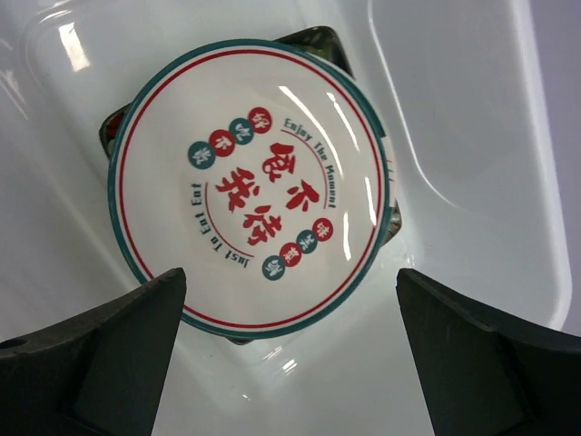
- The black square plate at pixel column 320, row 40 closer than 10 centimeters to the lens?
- no
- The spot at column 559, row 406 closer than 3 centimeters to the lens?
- no
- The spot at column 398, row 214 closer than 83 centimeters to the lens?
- yes
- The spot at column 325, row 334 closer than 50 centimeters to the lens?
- yes
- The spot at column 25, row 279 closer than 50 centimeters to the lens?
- yes
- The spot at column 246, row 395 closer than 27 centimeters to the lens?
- no
